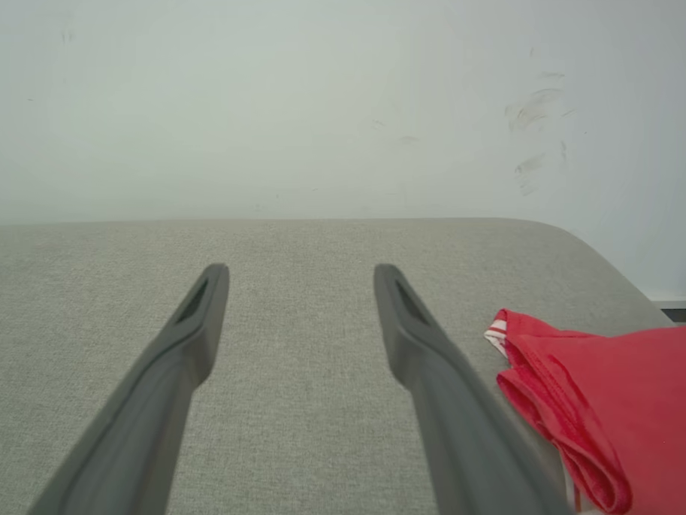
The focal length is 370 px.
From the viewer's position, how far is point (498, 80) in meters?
0.59

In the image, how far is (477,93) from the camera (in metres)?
0.60

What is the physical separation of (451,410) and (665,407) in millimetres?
272

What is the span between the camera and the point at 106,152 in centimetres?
61.3

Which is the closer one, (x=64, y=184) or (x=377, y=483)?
(x=377, y=483)

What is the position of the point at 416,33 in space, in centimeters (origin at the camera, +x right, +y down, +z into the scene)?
(10.8, -33.0, 55.0)

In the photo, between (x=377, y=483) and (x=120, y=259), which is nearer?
(x=377, y=483)

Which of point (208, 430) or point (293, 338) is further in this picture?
point (293, 338)

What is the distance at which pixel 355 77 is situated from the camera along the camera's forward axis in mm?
578

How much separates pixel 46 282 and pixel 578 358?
0.50 meters

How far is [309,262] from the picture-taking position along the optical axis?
1.368 ft

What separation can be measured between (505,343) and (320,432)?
16.5cm

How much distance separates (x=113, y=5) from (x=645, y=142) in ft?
2.87

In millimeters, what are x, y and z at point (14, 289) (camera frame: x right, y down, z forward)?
(-357, 36, 355)

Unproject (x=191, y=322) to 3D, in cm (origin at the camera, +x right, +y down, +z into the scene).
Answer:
(-3.5, 1.5, 8.1)

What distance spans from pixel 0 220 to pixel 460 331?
2.962ft

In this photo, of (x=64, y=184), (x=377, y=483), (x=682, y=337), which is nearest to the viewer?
(x=377, y=483)

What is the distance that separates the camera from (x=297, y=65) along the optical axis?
0.56 m

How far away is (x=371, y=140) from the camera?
63.2cm

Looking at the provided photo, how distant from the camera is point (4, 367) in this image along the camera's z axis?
27.2 centimetres

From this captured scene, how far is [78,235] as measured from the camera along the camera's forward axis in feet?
1.52

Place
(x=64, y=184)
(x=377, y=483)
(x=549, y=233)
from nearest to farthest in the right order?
(x=377, y=483)
(x=549, y=233)
(x=64, y=184)

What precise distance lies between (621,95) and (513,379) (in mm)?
573
